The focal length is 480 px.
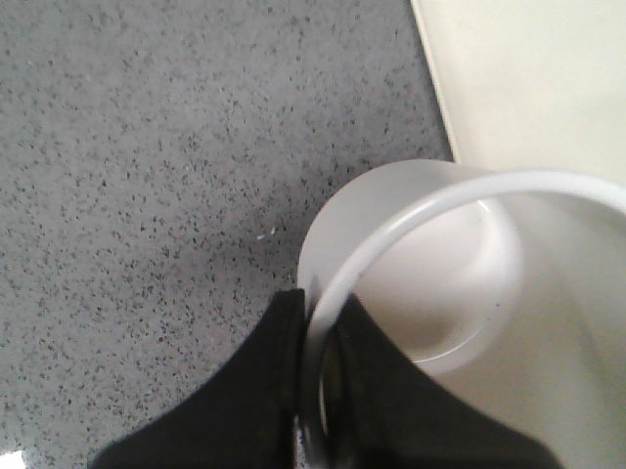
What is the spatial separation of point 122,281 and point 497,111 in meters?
0.244

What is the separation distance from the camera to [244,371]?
3.20 inches

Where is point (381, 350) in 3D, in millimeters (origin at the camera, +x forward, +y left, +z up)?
(89, -13, -26)

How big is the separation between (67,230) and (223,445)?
0.272 meters

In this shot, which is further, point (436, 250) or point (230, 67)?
point (230, 67)

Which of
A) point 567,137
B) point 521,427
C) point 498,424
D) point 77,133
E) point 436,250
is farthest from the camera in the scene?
point 77,133

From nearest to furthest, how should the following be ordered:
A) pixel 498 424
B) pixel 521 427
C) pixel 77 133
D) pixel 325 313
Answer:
pixel 498 424 → pixel 325 313 → pixel 521 427 → pixel 77 133

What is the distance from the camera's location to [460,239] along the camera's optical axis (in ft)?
0.607

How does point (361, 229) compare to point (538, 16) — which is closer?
point (361, 229)

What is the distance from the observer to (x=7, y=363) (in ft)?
0.935

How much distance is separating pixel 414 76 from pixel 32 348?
27.9cm

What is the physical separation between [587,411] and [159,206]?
0.780 feet

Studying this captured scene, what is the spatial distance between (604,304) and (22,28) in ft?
1.165

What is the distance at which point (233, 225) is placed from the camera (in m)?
0.287

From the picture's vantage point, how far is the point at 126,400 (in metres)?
0.278

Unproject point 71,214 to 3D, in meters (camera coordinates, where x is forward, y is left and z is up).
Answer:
(0.295, 0.148, -0.001)

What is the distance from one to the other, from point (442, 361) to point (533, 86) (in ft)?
0.598

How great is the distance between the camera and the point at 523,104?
0.284 m

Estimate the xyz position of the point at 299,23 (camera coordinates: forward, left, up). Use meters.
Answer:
(0.302, 0.009, 0.118)

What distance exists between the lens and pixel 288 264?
11.11 inches

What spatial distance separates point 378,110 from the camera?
29.1 centimetres

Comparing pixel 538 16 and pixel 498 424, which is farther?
pixel 538 16

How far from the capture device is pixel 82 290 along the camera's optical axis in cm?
28.8
